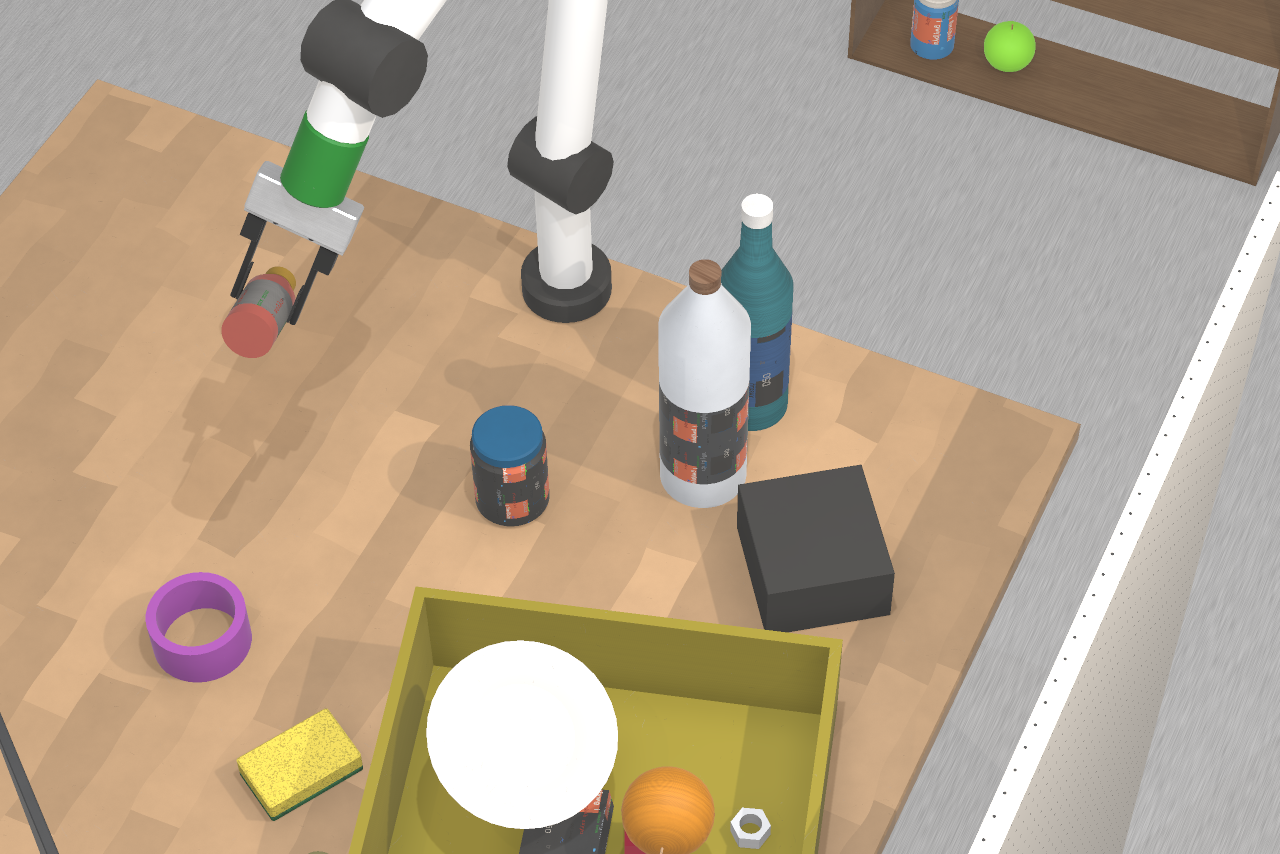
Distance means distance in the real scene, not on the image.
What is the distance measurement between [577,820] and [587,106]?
2.313 feet

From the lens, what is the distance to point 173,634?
2651 mm

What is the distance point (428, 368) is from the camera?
9.357 ft

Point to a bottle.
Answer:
(703, 391)

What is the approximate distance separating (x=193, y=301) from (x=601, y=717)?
74.2cm

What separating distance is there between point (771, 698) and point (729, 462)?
25.3cm

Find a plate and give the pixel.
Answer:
(522, 734)

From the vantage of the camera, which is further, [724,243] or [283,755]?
[724,243]

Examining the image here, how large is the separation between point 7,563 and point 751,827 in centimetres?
79.2

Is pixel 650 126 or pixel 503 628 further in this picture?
pixel 650 126

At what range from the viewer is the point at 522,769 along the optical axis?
2.451 metres

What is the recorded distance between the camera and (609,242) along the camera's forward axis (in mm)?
4133

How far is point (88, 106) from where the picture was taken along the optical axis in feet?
10.148

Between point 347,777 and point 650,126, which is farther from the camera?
point 650,126

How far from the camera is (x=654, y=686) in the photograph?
8.496ft

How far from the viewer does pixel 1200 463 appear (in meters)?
2.494

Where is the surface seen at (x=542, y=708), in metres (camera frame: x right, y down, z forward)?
(-0.089, 0.256, 2.474)

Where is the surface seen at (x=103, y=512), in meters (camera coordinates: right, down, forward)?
(-0.540, 0.086, 2.743)

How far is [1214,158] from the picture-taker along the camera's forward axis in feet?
13.824
